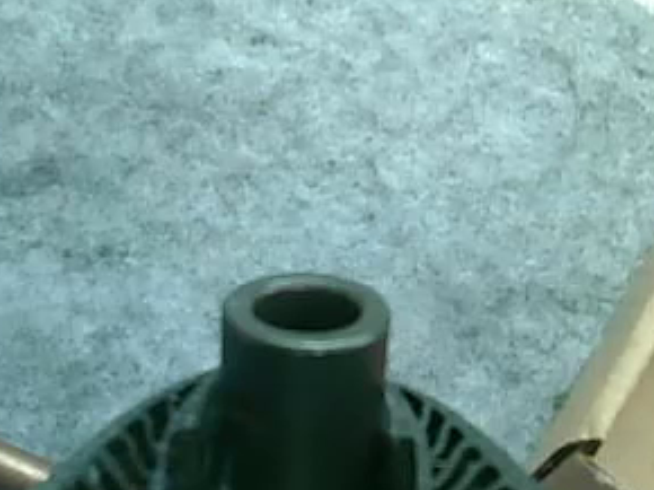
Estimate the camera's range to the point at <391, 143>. Around 23.5 centimetres.
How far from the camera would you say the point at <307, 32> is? Around 24.7 centimetres.
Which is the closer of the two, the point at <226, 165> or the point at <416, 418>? The point at <416, 418>.
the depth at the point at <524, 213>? Around 22.9 centimetres.
